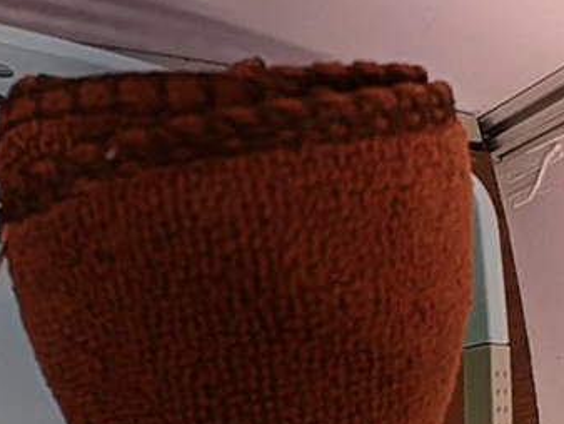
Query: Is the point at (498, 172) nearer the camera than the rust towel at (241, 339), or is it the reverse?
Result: the rust towel at (241, 339)
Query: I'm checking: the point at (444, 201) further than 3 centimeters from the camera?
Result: yes
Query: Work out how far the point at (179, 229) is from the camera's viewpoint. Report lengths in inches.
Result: ~2.1 inches
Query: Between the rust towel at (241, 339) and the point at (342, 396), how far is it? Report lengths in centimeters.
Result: ~1.3 centimeters
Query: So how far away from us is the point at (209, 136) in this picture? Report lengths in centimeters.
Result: ~5.5 centimeters
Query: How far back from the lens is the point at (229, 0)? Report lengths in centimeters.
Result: ~24.1 centimeters
